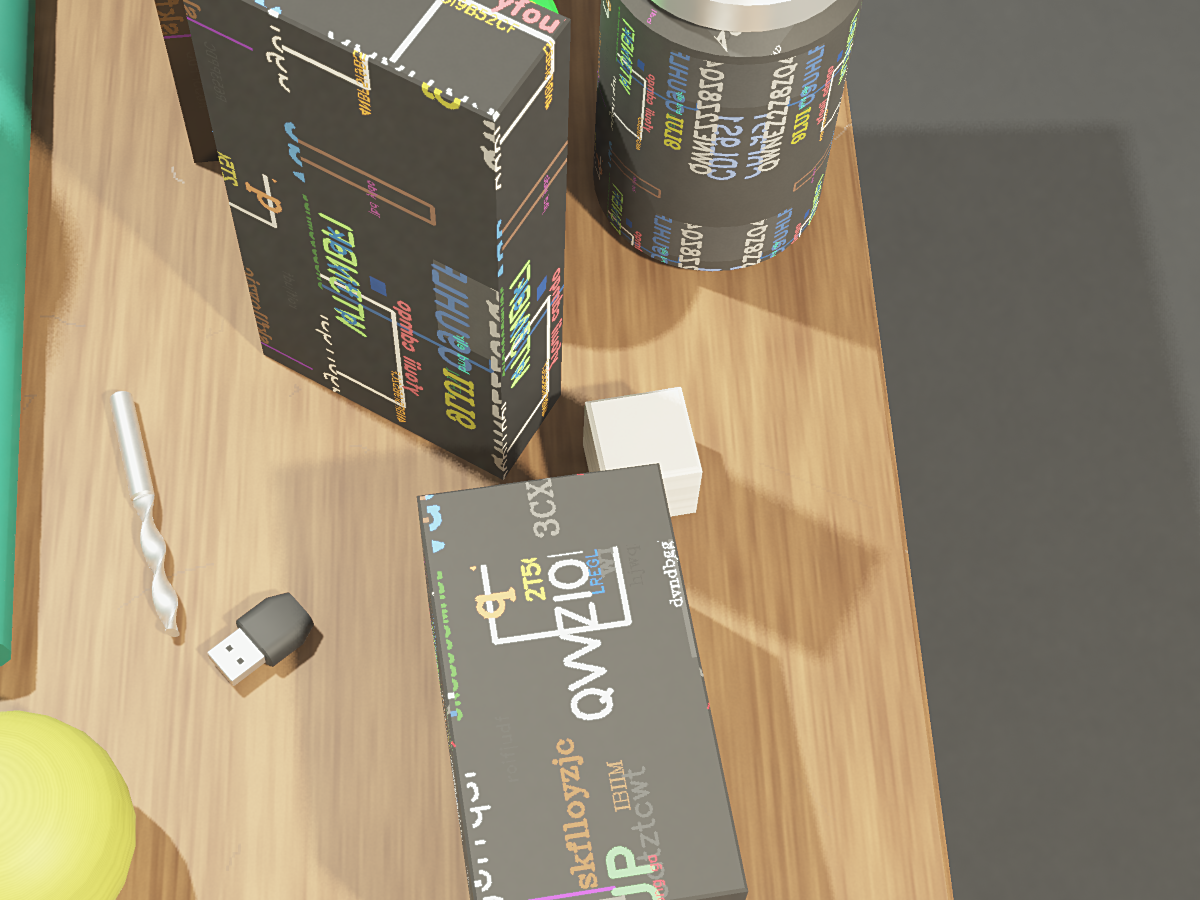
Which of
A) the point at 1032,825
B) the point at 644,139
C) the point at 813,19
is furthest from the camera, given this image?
the point at 1032,825

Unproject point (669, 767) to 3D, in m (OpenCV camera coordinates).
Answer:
(0.017, 0.079, 0.497)

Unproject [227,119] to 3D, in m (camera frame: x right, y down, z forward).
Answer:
(-0.098, -0.087, 0.527)

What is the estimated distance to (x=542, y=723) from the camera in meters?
0.502

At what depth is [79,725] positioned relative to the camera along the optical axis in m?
0.578

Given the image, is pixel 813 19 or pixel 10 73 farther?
pixel 10 73

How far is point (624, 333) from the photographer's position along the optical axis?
64.7cm

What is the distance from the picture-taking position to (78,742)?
52.6 cm

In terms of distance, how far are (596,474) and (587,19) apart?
9.27 inches

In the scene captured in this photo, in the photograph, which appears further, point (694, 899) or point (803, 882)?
point (803, 882)

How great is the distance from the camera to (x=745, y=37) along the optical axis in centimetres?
55.6

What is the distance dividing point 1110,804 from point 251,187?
860 millimetres

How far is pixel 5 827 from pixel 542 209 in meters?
0.209

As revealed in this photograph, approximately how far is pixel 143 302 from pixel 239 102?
148 millimetres

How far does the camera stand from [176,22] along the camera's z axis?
0.611m

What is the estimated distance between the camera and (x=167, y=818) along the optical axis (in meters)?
0.566

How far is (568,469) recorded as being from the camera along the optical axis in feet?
2.044
